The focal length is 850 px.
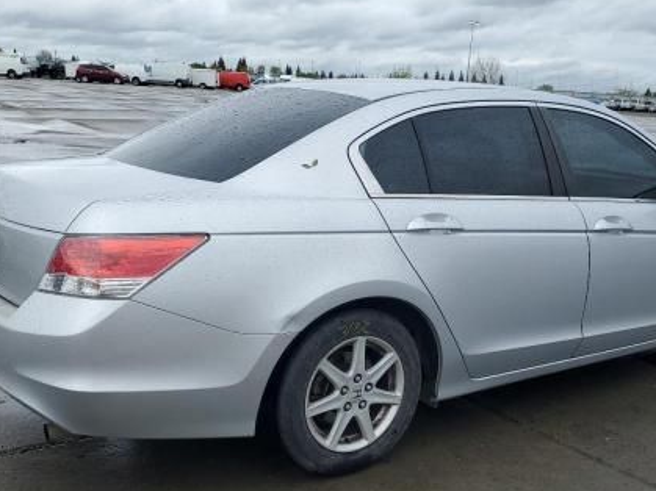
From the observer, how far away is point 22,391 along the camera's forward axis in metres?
3.09

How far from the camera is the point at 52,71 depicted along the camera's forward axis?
7355 centimetres

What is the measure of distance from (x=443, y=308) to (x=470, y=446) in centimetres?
73

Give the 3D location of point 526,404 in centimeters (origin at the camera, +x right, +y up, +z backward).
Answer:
(104, -83, -437)

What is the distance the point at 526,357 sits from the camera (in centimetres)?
392

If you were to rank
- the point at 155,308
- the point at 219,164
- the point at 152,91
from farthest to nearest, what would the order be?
the point at 152,91, the point at 219,164, the point at 155,308

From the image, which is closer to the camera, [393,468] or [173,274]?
[173,274]

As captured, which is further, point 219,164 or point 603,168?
point 603,168

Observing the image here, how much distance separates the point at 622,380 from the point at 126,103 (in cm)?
3629

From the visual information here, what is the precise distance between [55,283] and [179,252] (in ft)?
1.46

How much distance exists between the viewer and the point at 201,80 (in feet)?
248

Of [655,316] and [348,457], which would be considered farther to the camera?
[655,316]

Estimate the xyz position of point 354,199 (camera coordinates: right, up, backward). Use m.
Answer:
(0.11, 0.18, -3.39)

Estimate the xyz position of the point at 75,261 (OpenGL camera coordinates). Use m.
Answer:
(-0.86, -0.06, -2.99)

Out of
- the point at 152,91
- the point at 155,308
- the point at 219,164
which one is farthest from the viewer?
the point at 152,91

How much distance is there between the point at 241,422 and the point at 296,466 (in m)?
0.45

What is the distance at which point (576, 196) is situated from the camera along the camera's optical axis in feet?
13.4

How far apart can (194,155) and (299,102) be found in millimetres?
589

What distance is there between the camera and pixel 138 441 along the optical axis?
3810mm

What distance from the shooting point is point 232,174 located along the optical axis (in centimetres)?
337

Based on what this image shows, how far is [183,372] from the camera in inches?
119

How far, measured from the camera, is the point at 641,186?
445 cm

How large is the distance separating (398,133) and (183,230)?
1.11 m
